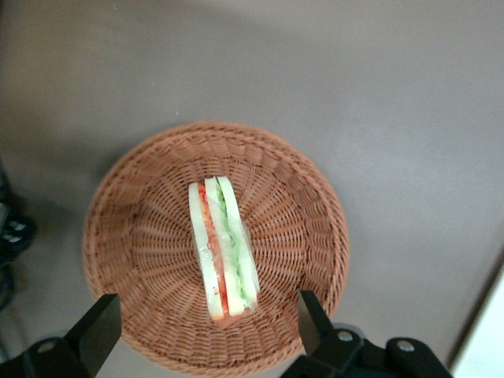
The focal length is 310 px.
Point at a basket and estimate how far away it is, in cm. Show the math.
Position in the image: (141, 236)
Endpoints: (143, 142), (291, 355)
Apparent size = sqrt((291 - 143)^2 + (355 - 142)^2) = 259 px
Actual size: about 28.8 cm
Depth = focal length * actual size / apparent size = 310 * 28.8 / 259 = 34.5 cm
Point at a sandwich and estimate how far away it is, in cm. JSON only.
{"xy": [224, 249], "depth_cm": 29.5}
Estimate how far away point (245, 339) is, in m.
0.378
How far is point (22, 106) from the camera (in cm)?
36.6
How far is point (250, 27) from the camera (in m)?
0.357
